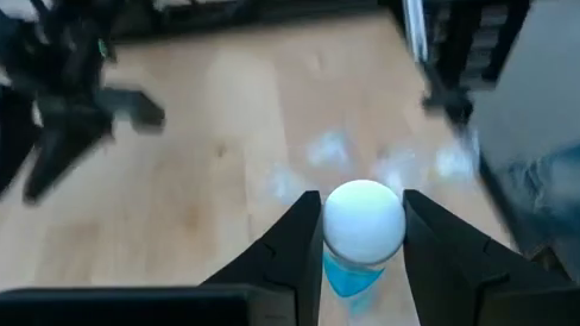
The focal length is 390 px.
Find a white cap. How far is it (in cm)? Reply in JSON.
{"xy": [363, 209], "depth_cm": 9.7}
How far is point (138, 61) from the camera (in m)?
0.532
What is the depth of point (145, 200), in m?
0.384
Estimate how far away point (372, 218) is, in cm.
9.6
